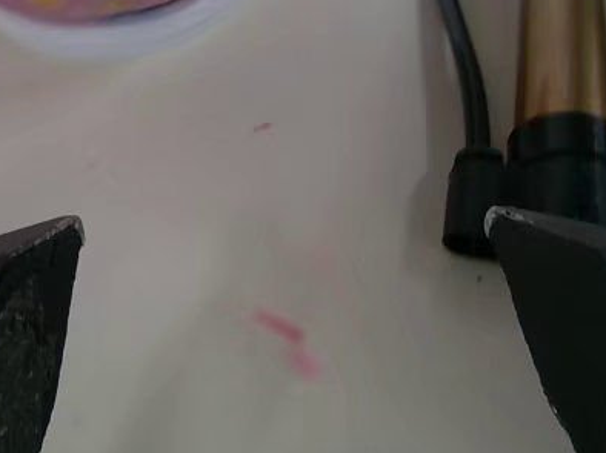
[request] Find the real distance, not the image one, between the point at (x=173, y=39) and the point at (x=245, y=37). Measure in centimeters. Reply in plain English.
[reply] roughly 2.8 cm
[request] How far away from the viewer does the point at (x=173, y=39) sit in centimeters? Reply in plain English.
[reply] I'd estimate 22.5 cm.
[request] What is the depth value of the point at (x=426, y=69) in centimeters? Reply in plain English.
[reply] The point at (x=426, y=69) sits about 23.2 cm away.
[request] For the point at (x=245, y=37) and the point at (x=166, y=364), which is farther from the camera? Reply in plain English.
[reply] The point at (x=245, y=37) is the farther one.
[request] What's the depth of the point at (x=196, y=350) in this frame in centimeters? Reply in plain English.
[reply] It's about 16.3 cm away.
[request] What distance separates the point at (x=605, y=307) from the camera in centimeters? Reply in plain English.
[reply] Around 7.8 cm.
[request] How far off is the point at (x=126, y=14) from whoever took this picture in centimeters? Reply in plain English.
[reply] About 22.6 cm.
